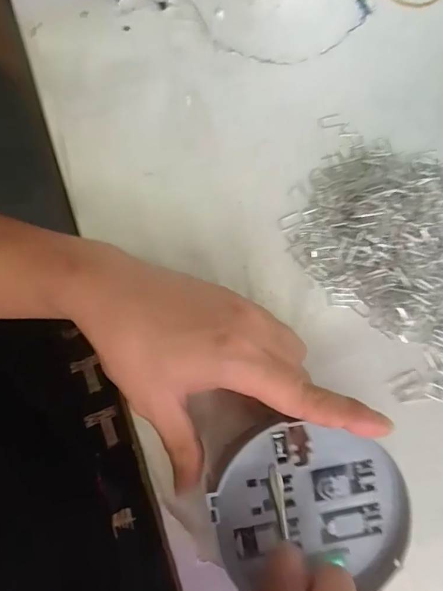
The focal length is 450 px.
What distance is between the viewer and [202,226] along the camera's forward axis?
299mm

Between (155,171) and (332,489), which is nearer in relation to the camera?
(332,489)

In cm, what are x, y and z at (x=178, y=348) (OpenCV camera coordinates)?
(-2.1, 2.5, 21.8)

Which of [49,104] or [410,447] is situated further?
[49,104]

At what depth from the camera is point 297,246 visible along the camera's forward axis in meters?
0.296

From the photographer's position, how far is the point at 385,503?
0.249 metres

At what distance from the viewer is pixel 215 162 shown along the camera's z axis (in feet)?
1.005

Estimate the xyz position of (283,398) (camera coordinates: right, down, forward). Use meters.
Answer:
(0.031, 0.051, 0.225)

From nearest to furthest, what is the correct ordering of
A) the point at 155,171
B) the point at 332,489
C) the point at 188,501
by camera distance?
the point at 332,489, the point at 188,501, the point at 155,171

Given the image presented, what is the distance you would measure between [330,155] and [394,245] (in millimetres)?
78

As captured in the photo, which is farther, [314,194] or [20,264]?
[314,194]

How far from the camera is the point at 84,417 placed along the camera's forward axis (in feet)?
1.318

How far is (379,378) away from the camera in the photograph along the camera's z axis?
28.1cm

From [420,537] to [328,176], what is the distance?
0.229 meters

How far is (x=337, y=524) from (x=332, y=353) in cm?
9.6

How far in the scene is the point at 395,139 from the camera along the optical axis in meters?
0.309

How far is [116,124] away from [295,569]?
0.936ft

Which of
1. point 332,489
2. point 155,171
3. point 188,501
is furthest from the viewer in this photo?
point 155,171

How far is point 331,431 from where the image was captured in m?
0.253

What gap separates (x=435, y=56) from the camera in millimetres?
321

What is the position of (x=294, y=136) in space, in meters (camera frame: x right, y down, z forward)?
(0.050, -0.111, 0.310)

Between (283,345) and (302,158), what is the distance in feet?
0.452

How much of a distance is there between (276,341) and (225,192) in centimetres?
11.5
